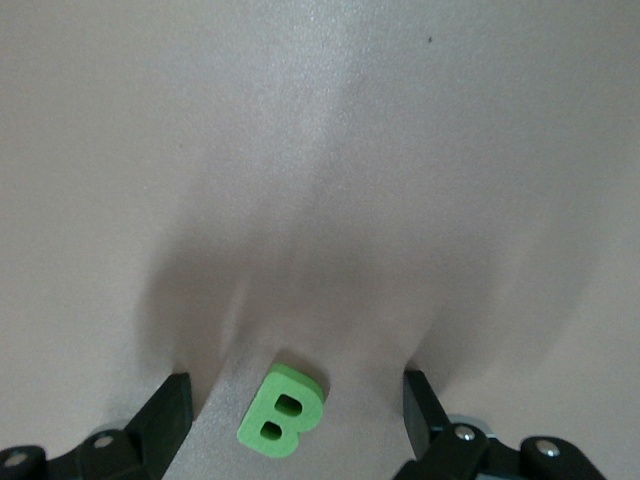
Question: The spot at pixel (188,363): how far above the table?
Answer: 0.0 inches

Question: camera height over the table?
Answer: 5.4 inches

